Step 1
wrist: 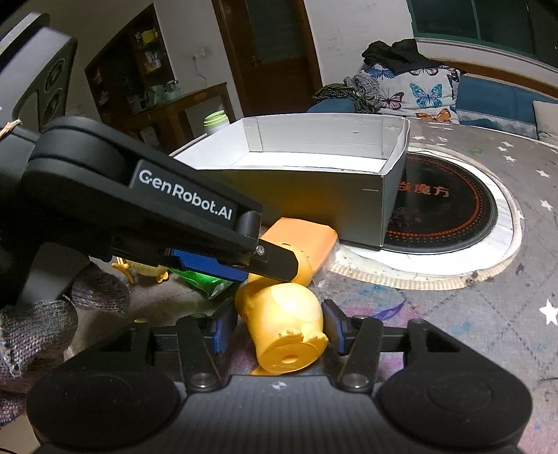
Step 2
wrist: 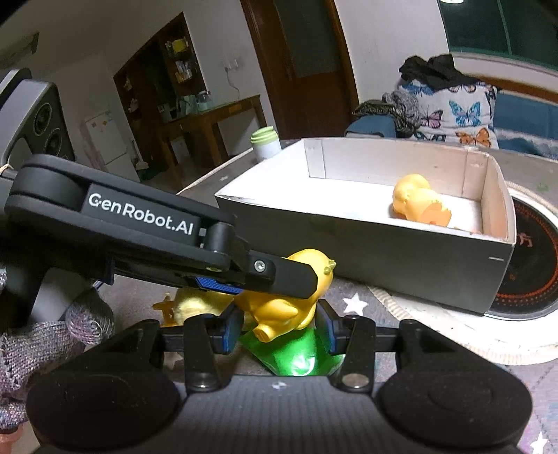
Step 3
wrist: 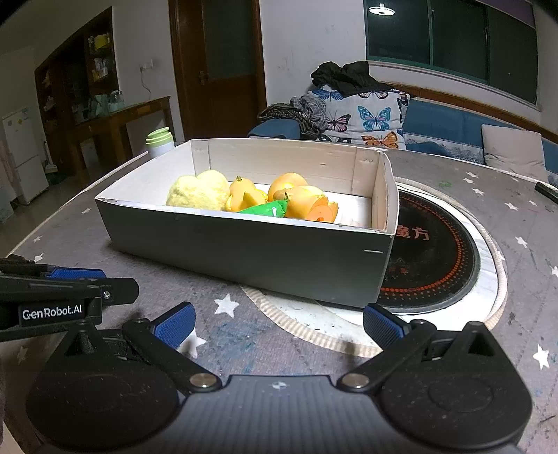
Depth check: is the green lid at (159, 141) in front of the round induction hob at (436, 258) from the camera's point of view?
no
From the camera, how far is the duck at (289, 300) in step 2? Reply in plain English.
Estimated at 12.6 cm.
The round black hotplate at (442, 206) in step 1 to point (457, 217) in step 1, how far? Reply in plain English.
It comes to 2.5 cm.
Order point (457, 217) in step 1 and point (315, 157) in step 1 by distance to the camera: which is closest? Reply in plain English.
It looks like point (457, 217) in step 1 is nearer.
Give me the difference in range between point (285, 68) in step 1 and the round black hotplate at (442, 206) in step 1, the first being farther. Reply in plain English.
179.4 cm behind.
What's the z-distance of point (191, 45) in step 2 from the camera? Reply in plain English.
It's about 219.8 cm away.
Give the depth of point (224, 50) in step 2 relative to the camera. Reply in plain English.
It's roughly 208.2 cm from the lens.
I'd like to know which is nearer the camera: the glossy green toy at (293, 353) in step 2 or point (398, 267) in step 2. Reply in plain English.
The glossy green toy at (293, 353) in step 2 is closest.
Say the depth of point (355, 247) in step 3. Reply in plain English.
Roughly 15.8 cm.
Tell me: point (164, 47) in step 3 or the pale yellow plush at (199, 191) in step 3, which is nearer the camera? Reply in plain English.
The pale yellow plush at (199, 191) in step 3 is nearer the lens.
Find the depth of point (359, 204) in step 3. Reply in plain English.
Looks like 31.3 cm.
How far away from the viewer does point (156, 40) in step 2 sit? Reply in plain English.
It's about 237.4 cm away.
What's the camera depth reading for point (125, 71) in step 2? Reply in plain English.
It's about 306.0 cm away.
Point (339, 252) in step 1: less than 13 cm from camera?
no
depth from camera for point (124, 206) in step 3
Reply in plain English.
Depth: 20.1 cm.
